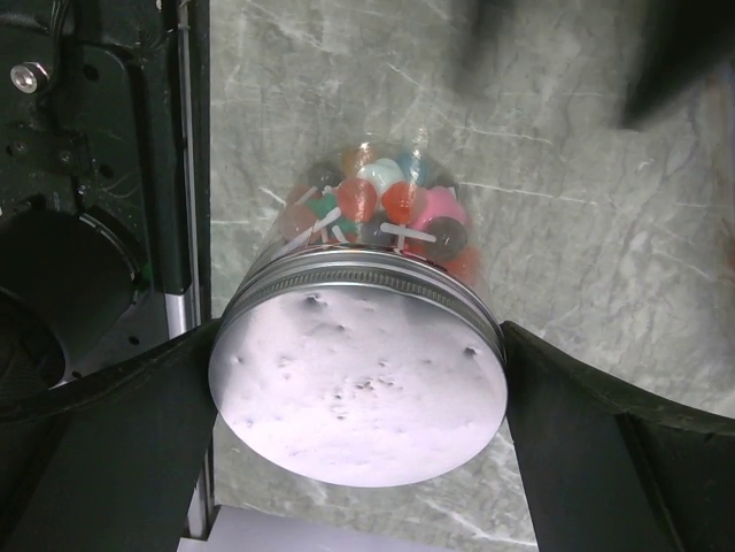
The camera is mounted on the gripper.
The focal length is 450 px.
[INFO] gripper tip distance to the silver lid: 1.3 inches
